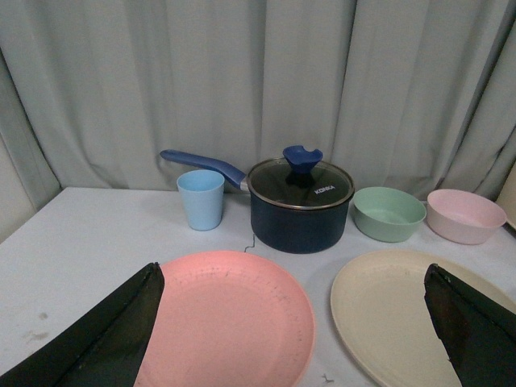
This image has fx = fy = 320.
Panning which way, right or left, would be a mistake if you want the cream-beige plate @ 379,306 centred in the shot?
left

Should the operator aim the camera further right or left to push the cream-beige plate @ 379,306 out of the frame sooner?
left

